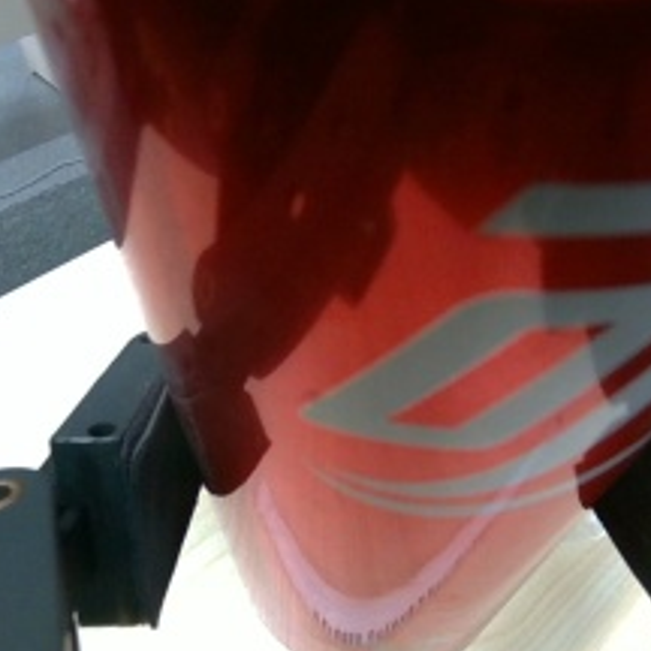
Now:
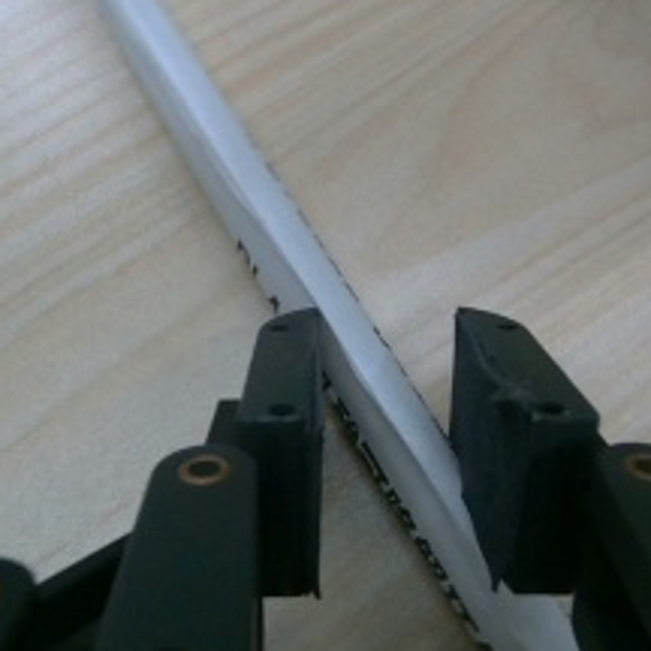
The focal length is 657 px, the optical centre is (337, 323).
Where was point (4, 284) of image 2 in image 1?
out of view
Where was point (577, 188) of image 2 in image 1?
out of view
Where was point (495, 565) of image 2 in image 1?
on the gripper
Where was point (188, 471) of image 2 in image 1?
on the gripper
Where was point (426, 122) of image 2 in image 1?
out of view
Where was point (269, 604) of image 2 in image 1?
on the gripper
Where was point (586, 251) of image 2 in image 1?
out of view
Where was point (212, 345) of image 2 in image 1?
out of view
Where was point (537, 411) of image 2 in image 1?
on the gripper
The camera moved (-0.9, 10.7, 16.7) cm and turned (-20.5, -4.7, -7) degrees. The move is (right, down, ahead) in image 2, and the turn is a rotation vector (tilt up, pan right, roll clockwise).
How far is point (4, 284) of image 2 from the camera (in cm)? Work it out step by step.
Match in image 1: out of view, so can't triangulate
Depth by eye ≈ 12.6 cm
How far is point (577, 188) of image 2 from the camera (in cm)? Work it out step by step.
Match in image 1: out of view, so can't triangulate
Depth by eye ≈ 13.3 cm
